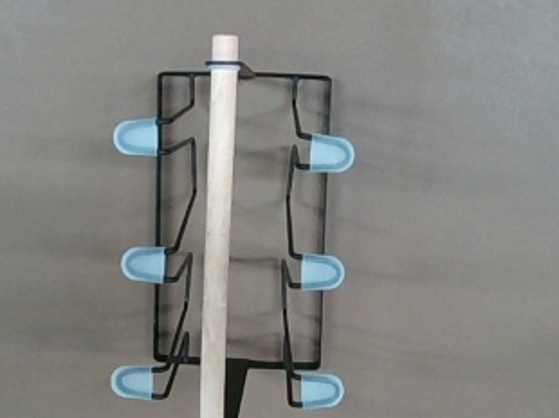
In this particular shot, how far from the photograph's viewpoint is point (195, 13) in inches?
20.49

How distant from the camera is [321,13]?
0.518m

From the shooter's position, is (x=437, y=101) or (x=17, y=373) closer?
(x=437, y=101)

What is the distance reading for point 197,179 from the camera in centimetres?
54.0

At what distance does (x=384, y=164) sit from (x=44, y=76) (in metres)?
0.271

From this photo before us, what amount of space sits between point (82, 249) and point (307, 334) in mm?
191

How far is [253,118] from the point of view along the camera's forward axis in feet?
1.744

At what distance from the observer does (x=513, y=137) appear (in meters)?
0.530

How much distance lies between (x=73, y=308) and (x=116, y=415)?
0.095 metres

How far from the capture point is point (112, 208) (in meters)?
0.545

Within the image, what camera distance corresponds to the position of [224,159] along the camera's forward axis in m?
0.364

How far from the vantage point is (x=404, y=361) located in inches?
21.98

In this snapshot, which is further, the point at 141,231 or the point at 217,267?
the point at 141,231

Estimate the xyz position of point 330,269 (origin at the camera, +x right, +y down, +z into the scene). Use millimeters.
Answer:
(34, 40, 469)

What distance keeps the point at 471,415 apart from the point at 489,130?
0.735ft

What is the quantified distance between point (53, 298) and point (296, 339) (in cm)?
19.8

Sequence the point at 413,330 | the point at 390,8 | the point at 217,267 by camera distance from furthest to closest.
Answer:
the point at 413,330
the point at 390,8
the point at 217,267

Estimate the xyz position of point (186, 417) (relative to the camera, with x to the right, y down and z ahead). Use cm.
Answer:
(-7.6, 16.9, 57.0)

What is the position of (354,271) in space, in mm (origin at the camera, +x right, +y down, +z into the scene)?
(57, 48, 548)

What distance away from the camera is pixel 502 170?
1.751 feet

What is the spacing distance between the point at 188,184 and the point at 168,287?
0.275ft

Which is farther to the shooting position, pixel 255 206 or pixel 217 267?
pixel 255 206

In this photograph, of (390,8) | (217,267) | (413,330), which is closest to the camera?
(217,267)
